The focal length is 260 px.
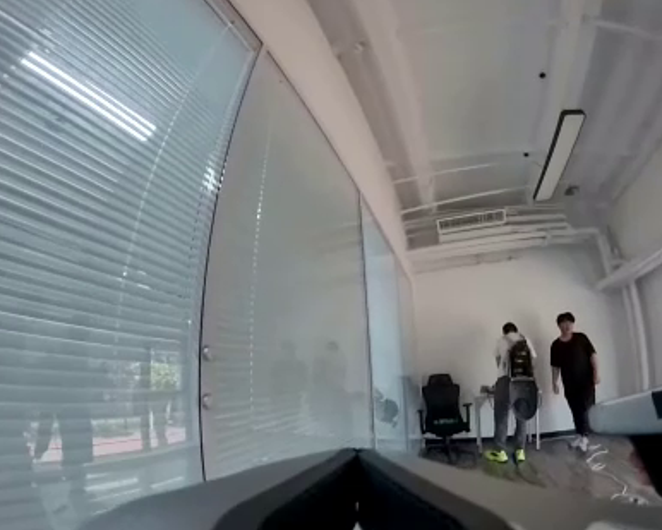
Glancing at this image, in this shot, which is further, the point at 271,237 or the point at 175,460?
the point at 271,237

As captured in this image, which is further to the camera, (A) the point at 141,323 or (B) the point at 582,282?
(B) the point at 582,282

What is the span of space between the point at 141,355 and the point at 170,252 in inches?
6.91

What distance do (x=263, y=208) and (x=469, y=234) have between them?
103.33 inches

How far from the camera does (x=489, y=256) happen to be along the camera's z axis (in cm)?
289.7

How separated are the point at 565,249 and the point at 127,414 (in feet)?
12.950

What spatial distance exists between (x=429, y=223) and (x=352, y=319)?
2411mm

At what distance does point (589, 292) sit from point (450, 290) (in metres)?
1.762

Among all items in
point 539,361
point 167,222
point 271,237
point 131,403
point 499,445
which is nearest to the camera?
point 131,403

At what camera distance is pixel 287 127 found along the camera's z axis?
2.926ft

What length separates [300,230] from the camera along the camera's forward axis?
845 mm

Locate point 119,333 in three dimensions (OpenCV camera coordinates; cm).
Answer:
(-29.7, 7.9, 30.1)

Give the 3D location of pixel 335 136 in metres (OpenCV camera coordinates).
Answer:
(0.015, -0.668, 1.333)

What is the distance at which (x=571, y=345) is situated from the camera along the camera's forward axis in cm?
185.3

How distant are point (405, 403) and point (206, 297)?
1.829 meters

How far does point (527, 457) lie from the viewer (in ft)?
5.072

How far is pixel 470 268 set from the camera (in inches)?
115.74

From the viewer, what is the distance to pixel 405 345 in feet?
6.789

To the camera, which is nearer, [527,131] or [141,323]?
[141,323]

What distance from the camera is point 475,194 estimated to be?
2600mm

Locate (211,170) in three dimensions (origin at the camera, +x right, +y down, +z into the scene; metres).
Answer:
(-0.253, -0.209, 0.544)

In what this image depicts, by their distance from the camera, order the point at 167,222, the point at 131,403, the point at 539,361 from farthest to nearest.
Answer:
the point at 539,361, the point at 167,222, the point at 131,403

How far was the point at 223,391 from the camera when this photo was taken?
1.407ft
